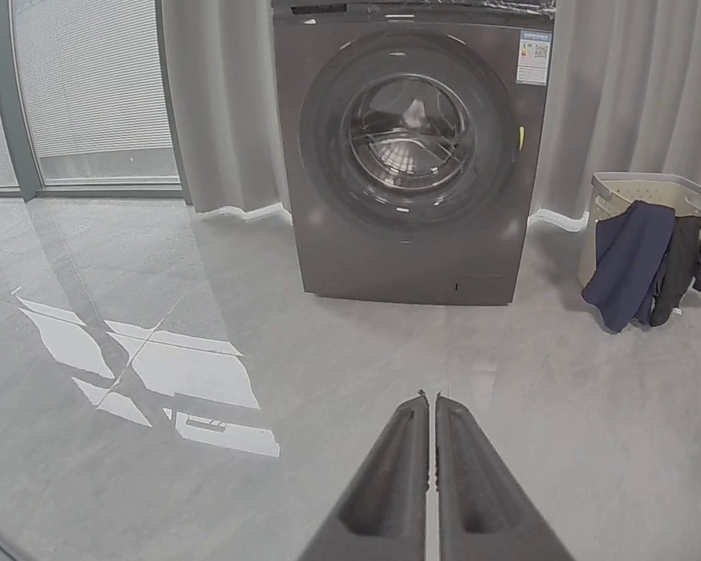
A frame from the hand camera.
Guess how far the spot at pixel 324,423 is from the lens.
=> roughly 72.2 cm
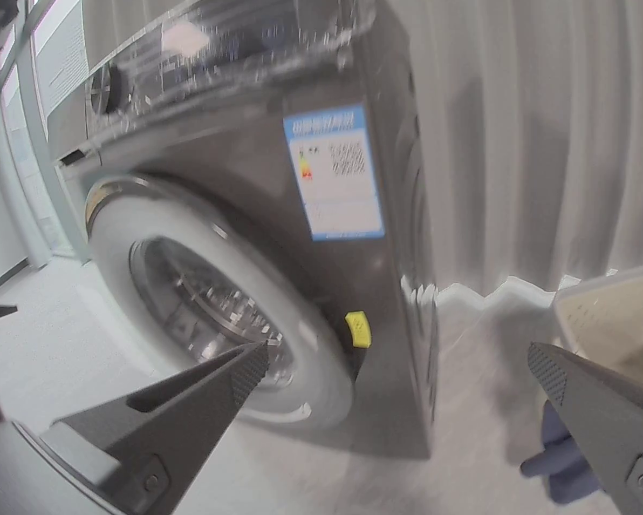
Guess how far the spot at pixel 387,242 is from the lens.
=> roughly 23.9 cm
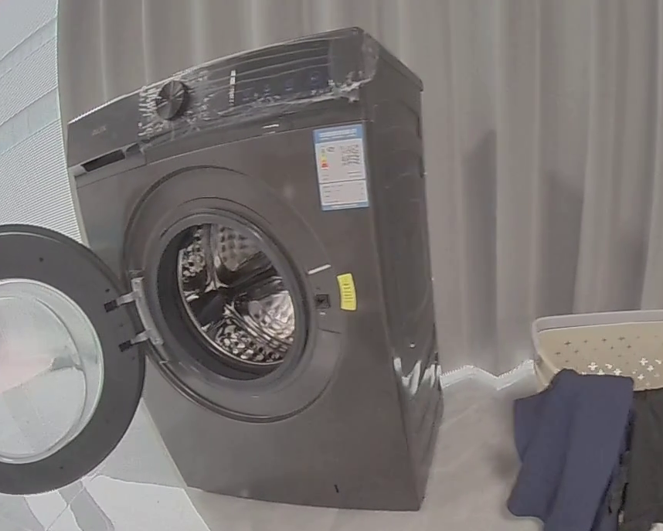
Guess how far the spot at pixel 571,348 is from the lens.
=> roughly 68.4 cm
